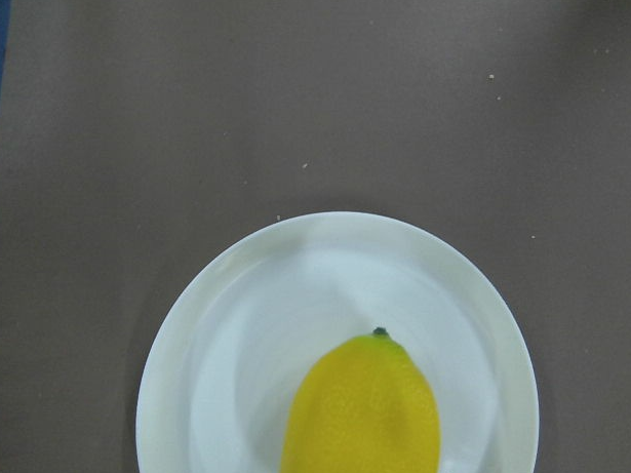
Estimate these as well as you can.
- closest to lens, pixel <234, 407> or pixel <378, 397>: pixel <378, 397>
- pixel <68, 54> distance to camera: 9.6 inches
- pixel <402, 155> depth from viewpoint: 10.0 inches
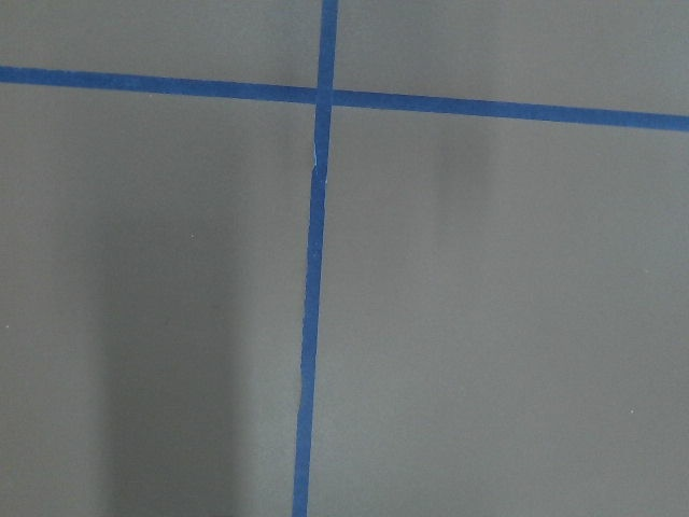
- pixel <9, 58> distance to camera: 11.8 inches
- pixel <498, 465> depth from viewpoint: 13.3 inches
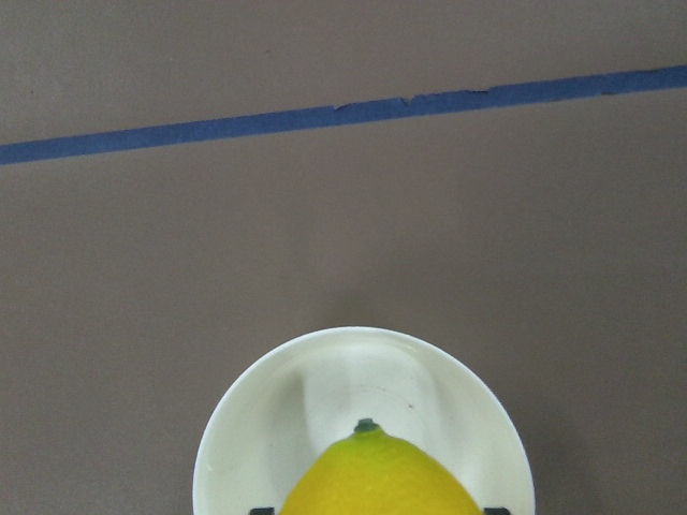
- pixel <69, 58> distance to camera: 9.4 inches
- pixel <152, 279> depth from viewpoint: 9.0 inches
